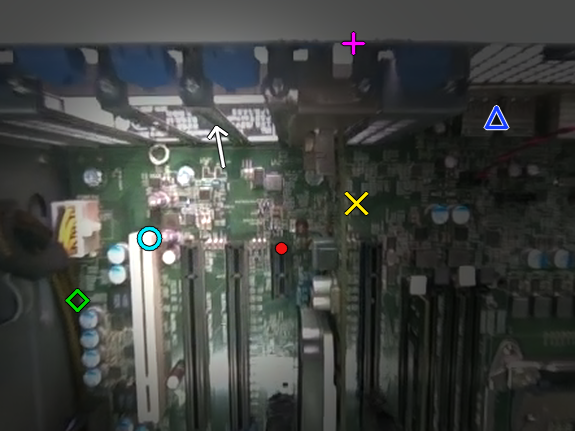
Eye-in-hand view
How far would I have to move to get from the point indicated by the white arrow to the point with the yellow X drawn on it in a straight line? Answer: Close to 3.3 in.
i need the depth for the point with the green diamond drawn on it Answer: 9.3 in, roughly.
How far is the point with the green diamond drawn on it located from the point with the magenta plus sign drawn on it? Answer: I'd say 7.8 in.
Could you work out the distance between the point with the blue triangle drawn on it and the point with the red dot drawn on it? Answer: I'd say 4.3 in.
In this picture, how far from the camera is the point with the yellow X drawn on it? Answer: Looks like 9.2 in.
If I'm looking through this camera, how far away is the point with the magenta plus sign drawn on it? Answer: 3.3 in, roughly.
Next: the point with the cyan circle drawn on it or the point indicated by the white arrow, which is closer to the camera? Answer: The point indicated by the white arrow is closer.
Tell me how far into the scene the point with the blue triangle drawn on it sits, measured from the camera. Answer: It's 8.5 in away.
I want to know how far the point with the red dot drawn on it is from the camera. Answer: 9.1 in or so.
